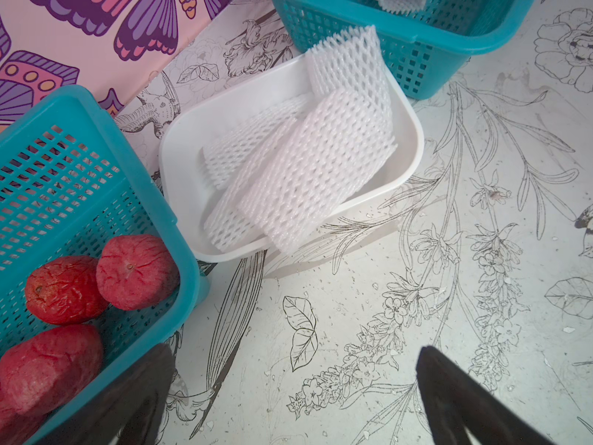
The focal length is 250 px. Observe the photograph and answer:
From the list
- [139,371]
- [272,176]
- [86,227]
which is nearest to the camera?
[139,371]

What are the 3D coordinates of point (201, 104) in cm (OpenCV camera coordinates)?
(-10.1, -11.7, 26.2)

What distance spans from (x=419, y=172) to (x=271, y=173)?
172mm

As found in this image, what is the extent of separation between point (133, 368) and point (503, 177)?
0.334 meters

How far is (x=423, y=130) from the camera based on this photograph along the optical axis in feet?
0.934

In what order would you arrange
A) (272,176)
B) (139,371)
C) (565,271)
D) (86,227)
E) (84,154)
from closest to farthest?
(139,371) → (272,176) → (565,271) → (84,154) → (86,227)

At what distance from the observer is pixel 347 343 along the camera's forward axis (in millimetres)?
244

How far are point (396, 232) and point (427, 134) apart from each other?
11.6 centimetres

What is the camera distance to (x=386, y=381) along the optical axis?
9.11 inches

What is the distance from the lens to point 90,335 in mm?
250

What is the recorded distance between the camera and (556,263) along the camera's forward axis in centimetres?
23.3

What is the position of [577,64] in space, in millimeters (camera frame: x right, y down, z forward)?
(314, -165, 276)

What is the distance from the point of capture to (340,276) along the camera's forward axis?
0.261 meters

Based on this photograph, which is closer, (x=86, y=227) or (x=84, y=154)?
(x=84, y=154)

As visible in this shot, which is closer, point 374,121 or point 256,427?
point 374,121

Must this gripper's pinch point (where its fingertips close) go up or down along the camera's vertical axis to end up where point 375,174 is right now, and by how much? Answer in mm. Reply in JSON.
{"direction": "up", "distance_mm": 90}

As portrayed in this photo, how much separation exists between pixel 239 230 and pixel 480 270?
234 millimetres

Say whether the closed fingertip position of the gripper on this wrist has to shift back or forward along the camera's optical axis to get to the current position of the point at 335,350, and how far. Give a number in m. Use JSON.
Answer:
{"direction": "forward", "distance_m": 0.148}

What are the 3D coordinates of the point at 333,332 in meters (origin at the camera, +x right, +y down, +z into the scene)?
(0.036, 0.101, 0.249)

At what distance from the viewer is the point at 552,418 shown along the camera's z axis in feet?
0.678

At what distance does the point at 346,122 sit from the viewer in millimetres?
211

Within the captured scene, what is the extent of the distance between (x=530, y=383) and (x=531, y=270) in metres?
0.090

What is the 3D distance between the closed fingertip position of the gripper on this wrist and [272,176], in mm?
137

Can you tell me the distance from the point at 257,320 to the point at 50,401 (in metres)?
0.186

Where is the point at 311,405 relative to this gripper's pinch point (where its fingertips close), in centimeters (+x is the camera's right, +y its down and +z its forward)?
(1.5, 11.1, 14.0)

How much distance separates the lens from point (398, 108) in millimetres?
229
